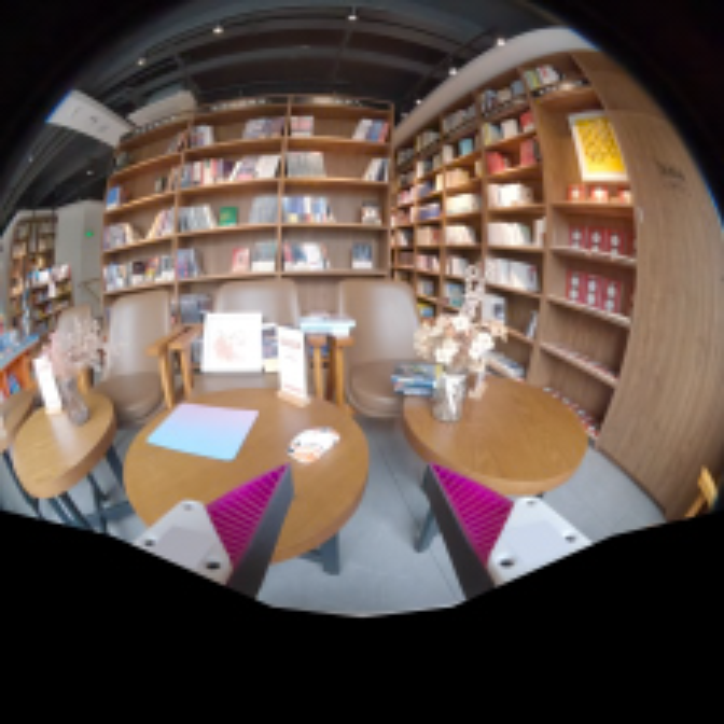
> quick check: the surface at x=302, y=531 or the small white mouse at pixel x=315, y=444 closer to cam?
The surface at x=302, y=531.
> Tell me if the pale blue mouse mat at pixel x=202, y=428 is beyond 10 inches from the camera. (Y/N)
Y.
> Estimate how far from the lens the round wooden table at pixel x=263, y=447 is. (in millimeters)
585 millimeters.
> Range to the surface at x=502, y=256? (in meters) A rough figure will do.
2.35 meters.
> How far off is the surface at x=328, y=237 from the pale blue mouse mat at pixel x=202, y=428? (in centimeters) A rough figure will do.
203 centimeters.
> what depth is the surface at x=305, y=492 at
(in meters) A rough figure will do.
0.47 meters.
